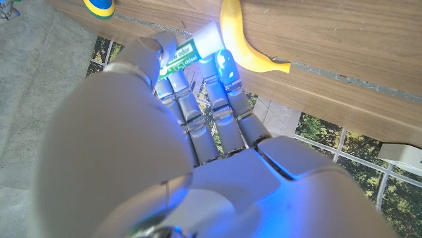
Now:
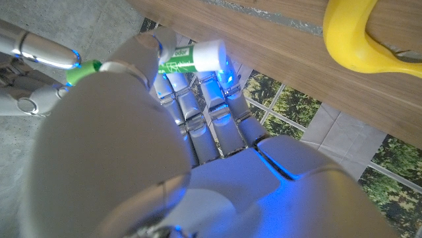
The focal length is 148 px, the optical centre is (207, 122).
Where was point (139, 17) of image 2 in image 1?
[91, 36]
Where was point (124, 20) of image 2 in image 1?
[75, 40]
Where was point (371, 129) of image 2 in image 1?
[292, 110]
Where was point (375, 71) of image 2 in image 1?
[265, 70]
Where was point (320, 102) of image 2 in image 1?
[257, 96]
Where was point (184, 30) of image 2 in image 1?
hidden
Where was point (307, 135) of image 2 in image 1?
hidden
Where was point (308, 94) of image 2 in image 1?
[248, 91]
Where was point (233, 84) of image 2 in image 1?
moved
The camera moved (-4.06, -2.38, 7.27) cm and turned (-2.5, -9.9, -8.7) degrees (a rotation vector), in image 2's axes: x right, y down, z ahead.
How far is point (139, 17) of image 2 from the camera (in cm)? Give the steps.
Same point in image 1: (91, 36)
Lens distortion: small, but non-square pixels can throw off triangulation
Estimated depth ≈ 83.7 cm
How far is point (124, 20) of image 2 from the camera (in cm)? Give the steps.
Same point in image 1: (75, 40)
Lens distortion: small, but non-square pixels can throw off triangulation
Estimated depth ≈ 79.5 cm
